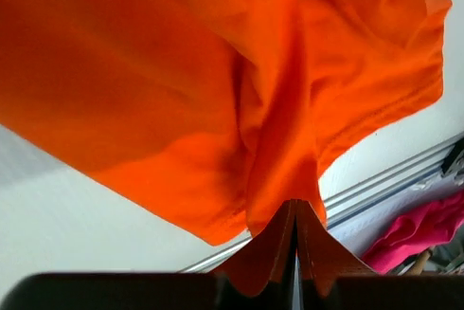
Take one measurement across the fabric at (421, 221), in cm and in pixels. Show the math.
Physical size ≈ 6.0 cm
Edges: (415, 208), (433, 245)
Apparent size = sqrt((433 - 415)^2 + (245 - 208)^2) = 41 px
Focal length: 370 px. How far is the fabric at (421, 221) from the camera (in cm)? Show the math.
Distance = focal length * physical size / apparent size = 370 * 6.0 / 41 = 54.1 cm
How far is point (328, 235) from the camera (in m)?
0.10
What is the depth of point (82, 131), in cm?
14.1
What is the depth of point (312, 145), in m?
0.19
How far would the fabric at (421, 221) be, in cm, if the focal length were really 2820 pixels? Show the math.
Distance = focal length * physical size / apparent size = 2820 * 6.0 / 41 = 412.7 cm
